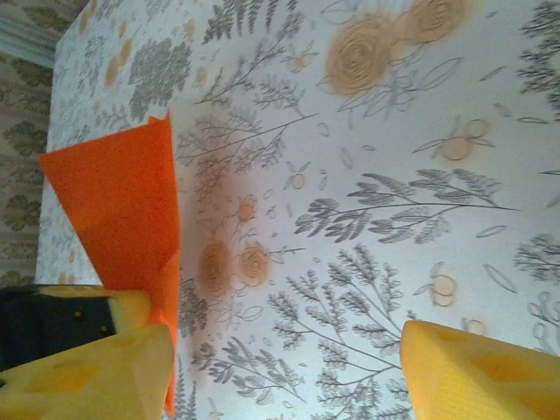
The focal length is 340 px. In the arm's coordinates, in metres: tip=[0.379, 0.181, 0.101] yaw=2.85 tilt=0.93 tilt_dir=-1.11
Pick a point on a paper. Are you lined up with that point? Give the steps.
Paper: at (118, 210)
Spot straight below the gripper: (413, 311)
Gap right in the image ≈ -0.153 m
Gap up in the image ≈ 0.060 m
Image right, in the arm's axes = (cos(yaw), sin(yaw)) = (cos(2.85), sin(2.85)) = (-0.958, 0.287)
Image up, in the arm's axes = (-sin(yaw), cos(yaw)) = (-0.287, -0.958)
Move = gap right × image right + gap up × image up = -0.153 × (-0.958, 0.287) + 0.060 × (-0.287, -0.958) = (0.129, -0.101) m
Target = tip + move = (0.379, 0.181) + (0.129, -0.101) = (0.508, 0.080) m
Length of the move = √(0.129² + (-0.101)²) = 0.164 m
Lined up (within 0.02 m)? 0.164 ≥ 0.02, so no
